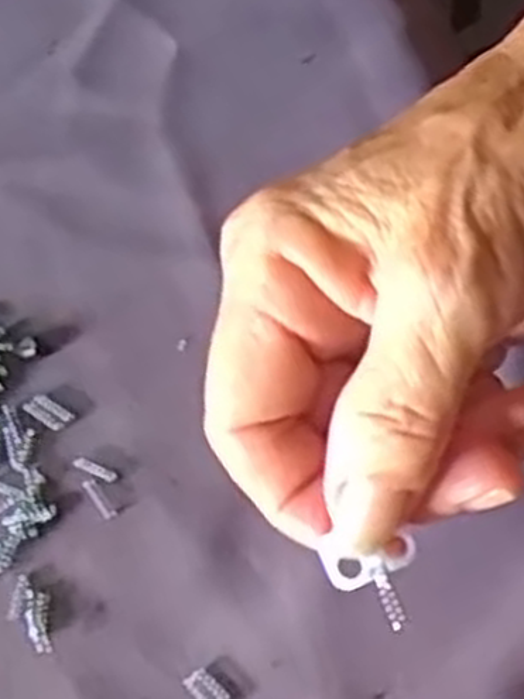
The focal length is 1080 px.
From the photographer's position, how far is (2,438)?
0.297 metres

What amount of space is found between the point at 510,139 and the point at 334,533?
8.6 cm

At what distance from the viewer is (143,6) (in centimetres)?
33.5

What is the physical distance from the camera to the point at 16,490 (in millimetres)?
292

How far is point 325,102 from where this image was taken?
31.7cm

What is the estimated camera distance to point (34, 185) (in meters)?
0.318

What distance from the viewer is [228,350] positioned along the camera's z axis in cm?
22.2

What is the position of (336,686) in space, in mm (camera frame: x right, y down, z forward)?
(19, 81, 266)

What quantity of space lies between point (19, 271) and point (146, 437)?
6.1 cm

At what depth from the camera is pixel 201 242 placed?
0.308 metres

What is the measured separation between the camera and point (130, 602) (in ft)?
0.919

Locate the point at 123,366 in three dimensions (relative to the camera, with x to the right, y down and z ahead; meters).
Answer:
(-0.037, 0.004, 0.302)

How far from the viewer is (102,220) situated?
12.36 inches

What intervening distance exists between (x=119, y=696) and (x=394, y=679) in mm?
67

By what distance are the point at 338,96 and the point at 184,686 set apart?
0.168 m

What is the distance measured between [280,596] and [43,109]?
160 mm

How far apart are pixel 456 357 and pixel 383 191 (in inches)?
1.48

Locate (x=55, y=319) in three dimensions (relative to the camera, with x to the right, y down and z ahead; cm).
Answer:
(-5.7, -0.9, 30.9)
